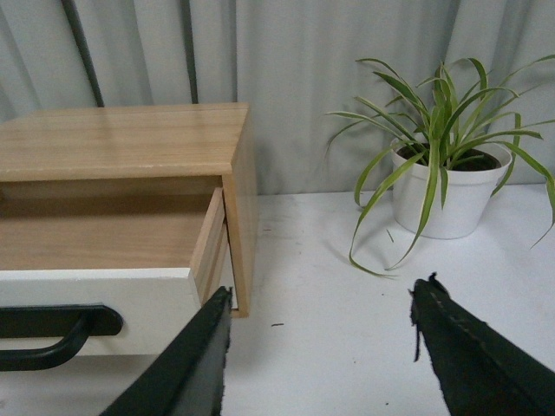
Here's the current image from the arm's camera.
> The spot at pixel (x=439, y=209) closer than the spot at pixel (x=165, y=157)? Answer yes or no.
No
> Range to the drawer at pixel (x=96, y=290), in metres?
~0.22 meters
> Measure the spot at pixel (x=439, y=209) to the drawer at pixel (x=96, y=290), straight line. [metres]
~0.49 meters
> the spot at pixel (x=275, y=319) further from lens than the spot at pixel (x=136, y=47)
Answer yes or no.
No
